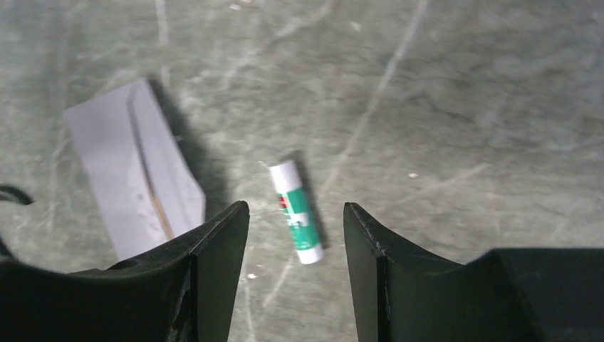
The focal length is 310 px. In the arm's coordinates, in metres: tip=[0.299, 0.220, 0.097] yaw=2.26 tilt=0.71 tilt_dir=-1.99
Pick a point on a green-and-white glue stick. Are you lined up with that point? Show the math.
Green-and-white glue stick: pixel (283, 171)
Going straight down, the gripper lands at: (344, 166)
Gap right in the image ≈ -0.040 m
Gap up in the image ≈ -0.003 m
Image right, in the arm's axes = (cos(yaw), sin(yaw)) = (cos(2.26), sin(2.26)) = (-0.636, 0.772)
Image up, in the arm's axes = (-sin(yaw), cos(yaw)) = (-0.772, -0.636)
Move = gap right × image right + gap up × image up = -0.040 × (-0.636, 0.772) + (-0.003) × (-0.772, -0.636) = (0.028, -0.029) m
Goal = tip + move = (0.299, 0.220) + (0.028, -0.029) = (0.327, 0.191) m
Distance to move = √(0.028² + (-0.029)²) = 0.040 m
Lined up (within 0.02 m)? 0.040 ≥ 0.02, so no
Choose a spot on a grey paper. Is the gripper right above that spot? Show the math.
Grey paper: pixel (149, 196)
Going straight down, the gripper lands at: (344, 166)
Gap right in the image ≈ -0.190 m
Gap up in the image ≈ -0.044 m
Image right, in the arm's axes = (cos(yaw), sin(yaw)) = (cos(2.26), sin(2.26)) = (-0.636, 0.772)
Image up, in the arm's axes = (-sin(yaw), cos(yaw)) = (-0.772, -0.636)
Move = gap right × image right + gap up × image up = -0.190 × (-0.636, 0.772) + (-0.044) × (-0.772, -0.636) = (0.155, -0.119) m
Goal = tip + move = (0.299, 0.220) + (0.155, -0.119) = (0.454, 0.101) m
Distance to move = √(0.155² + (-0.119)²) = 0.195 m
Lined up (within 0.02 m)? 0.195 ≥ 0.02, so no
